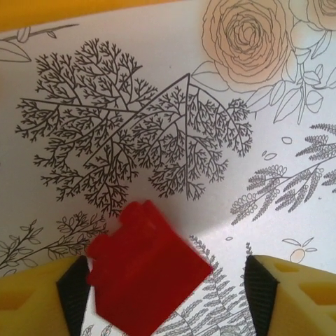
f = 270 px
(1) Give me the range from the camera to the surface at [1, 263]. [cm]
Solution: 9.3 cm.
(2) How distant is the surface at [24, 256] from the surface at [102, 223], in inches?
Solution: 1.1 in.
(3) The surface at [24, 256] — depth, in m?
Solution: 0.095 m.
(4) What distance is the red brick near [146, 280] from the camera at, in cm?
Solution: 8.2 cm.
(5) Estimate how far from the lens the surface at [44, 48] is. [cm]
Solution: 8.4 cm.
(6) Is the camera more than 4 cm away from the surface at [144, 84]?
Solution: Yep.
